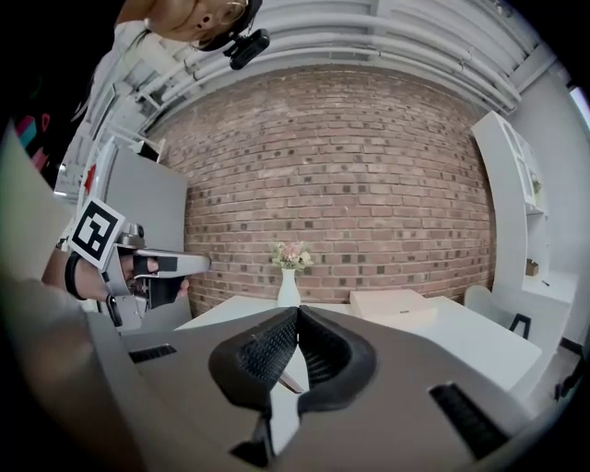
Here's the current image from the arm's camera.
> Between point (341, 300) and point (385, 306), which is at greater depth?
Point (341, 300)
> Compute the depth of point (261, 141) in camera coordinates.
76.8 cm
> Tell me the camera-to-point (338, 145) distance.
69.4 cm
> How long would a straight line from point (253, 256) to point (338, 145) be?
80.5 cm
